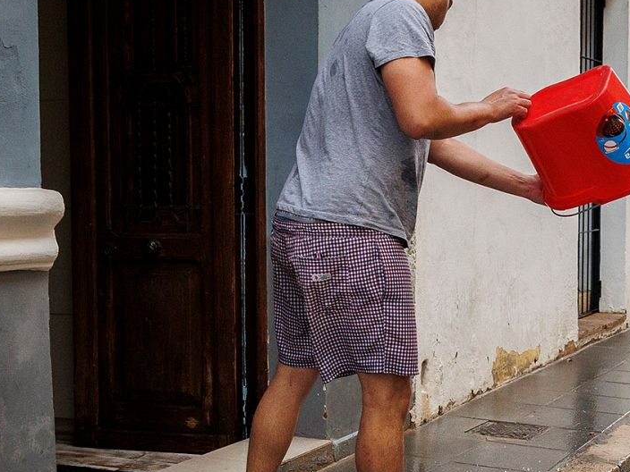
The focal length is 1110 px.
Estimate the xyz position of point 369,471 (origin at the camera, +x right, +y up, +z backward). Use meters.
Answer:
(0.17, -0.73, -3.41)

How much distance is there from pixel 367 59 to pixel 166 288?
2.13 meters

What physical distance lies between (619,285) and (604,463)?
4.97 metres

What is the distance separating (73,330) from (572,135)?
2.90 meters

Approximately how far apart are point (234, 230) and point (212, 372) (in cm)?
66

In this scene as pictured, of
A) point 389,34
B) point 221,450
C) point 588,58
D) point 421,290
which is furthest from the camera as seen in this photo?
point 588,58

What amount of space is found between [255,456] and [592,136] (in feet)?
5.00

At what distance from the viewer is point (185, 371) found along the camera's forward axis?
16.9 ft

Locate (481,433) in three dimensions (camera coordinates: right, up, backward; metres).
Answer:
(0.85, -1.01, -5.61)

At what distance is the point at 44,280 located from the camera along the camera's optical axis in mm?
3400

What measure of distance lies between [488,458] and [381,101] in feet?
7.64

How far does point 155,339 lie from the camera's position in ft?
17.2

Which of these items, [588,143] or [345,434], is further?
[345,434]

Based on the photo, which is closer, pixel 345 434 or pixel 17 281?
pixel 17 281

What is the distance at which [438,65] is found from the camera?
5850 mm

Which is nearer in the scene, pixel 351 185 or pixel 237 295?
pixel 351 185

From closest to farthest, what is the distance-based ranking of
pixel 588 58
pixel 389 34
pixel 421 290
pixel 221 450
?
pixel 389 34 < pixel 221 450 < pixel 421 290 < pixel 588 58

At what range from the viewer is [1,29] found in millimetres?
3288

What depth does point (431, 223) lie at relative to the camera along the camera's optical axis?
5.88m

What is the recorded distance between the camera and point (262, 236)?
16.4 ft

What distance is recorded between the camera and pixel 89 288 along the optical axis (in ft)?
17.5

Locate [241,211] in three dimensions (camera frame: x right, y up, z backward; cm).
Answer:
(-33, 11, -503)

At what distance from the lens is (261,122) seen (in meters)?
5.03
